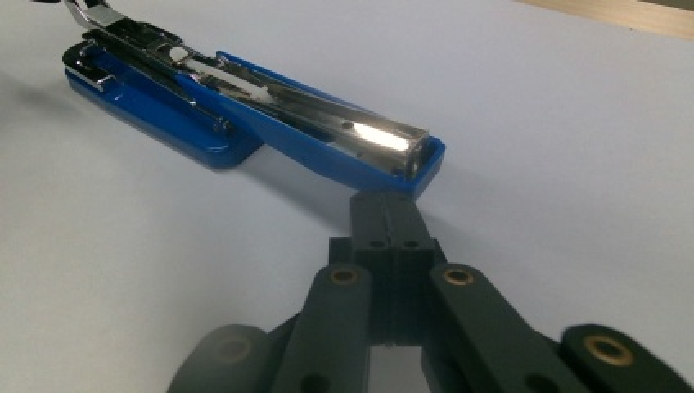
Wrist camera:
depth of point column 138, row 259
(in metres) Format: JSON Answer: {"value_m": 0.132}
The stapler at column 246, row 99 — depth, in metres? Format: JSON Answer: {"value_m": 0.138}
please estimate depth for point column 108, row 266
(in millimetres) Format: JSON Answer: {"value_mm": 131}
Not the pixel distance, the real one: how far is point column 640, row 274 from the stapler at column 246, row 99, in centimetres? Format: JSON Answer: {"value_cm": 15.6}
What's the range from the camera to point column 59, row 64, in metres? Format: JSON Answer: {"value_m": 0.217}
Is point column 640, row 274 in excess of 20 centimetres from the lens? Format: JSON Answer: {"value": false}
